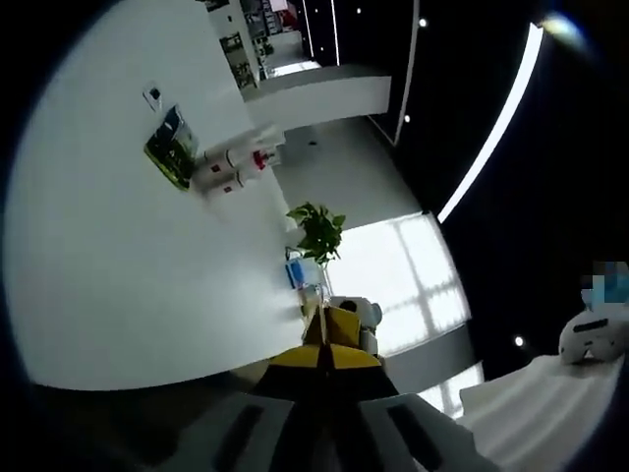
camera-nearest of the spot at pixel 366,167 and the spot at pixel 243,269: the spot at pixel 243,269
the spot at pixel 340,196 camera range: 2.90 m
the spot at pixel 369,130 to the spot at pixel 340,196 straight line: 1.63 m
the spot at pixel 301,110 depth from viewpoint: 2.36 m
